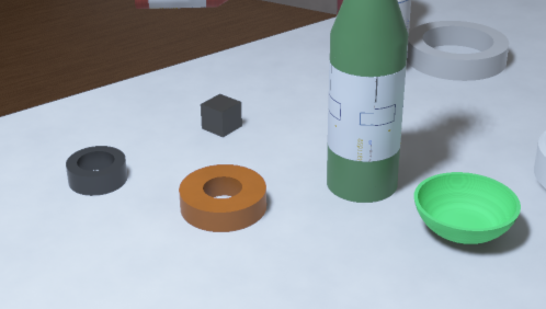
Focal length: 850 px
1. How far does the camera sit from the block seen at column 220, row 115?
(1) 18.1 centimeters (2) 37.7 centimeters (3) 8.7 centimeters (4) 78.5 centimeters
(4) 78.5 centimeters
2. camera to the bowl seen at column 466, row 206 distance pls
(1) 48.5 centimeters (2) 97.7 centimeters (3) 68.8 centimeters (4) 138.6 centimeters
(3) 68.8 centimeters
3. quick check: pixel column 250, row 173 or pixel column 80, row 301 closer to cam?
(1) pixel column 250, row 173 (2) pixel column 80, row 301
(2) pixel column 80, row 301
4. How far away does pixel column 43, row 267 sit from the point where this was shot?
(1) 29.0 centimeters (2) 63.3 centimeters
(2) 63.3 centimeters
